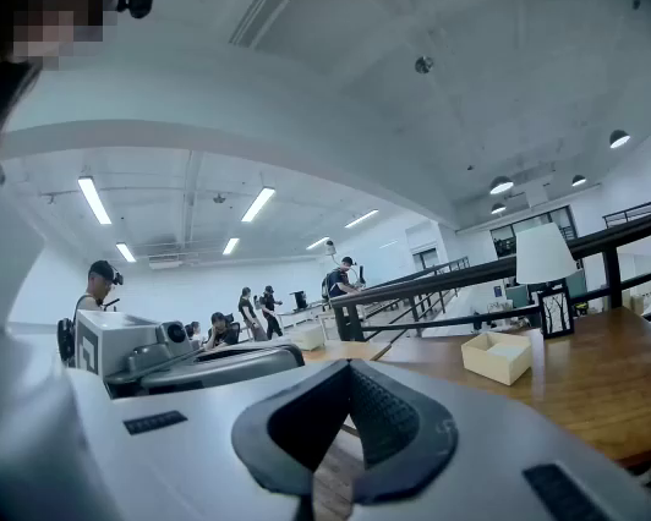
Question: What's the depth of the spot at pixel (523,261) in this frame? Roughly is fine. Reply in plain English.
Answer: Estimated at 0.4 m.

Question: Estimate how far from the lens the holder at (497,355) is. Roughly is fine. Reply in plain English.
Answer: The holder at (497,355) sits about 0.3 m away.

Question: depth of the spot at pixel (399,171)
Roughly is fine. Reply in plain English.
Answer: Maybe 2.5 m.

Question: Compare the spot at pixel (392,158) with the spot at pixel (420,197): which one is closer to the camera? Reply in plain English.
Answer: Looks like the spot at pixel (392,158).

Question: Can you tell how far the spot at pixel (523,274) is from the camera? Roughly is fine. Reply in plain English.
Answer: It's 0.4 m away.

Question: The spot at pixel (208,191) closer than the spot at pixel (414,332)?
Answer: no

